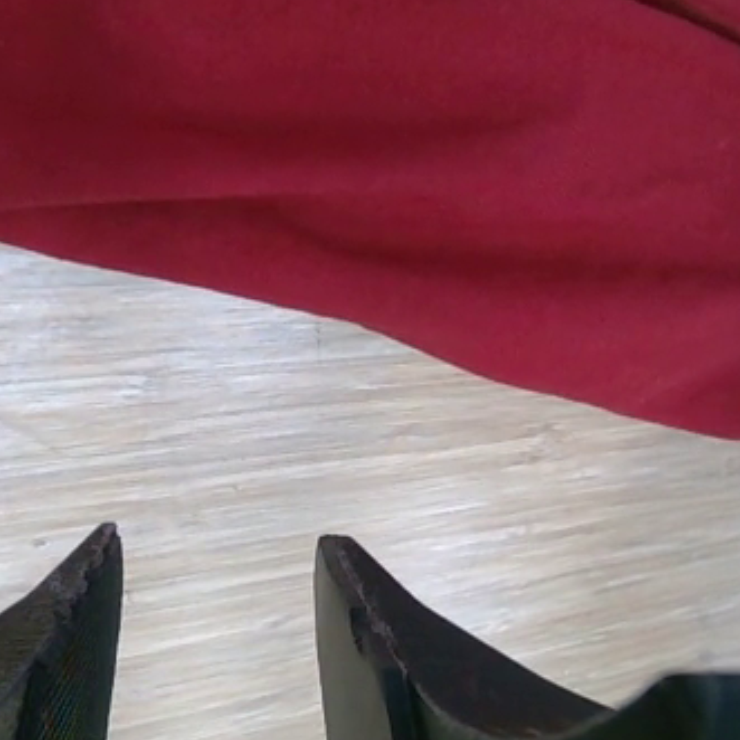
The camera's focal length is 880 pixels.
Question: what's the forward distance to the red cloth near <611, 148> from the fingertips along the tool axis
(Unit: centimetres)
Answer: 13.0 centimetres

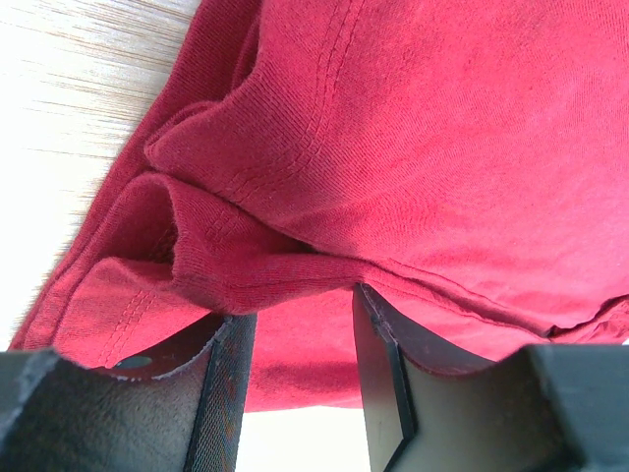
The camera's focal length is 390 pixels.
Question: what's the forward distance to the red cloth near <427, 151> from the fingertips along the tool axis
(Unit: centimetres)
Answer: 2.5 centimetres

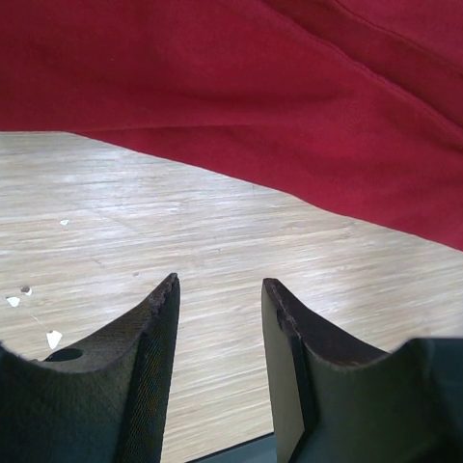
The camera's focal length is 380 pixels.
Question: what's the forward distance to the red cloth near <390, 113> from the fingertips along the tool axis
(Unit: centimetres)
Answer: 14.1 centimetres

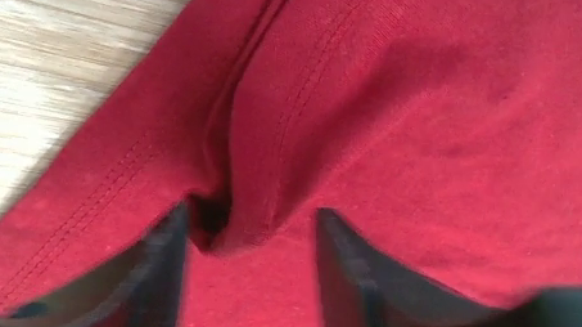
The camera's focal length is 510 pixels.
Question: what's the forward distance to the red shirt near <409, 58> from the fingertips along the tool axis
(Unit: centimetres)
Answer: 4.5 centimetres

